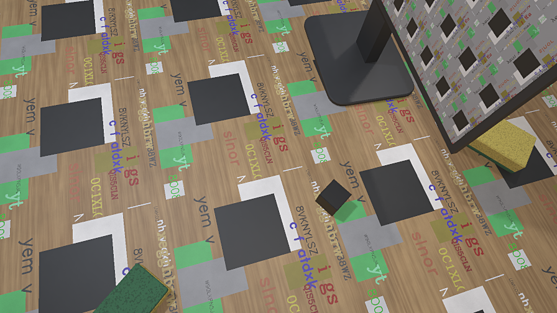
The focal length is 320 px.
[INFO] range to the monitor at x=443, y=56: 38.9 cm.
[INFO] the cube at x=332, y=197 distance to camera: 46.6 cm.
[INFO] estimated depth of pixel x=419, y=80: 44.4 cm.
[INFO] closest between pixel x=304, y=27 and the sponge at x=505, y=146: The sponge at x=505, y=146.
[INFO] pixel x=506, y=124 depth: 55.2 cm.
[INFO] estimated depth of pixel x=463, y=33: 35.3 cm.
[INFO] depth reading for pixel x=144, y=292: 40.4 cm.
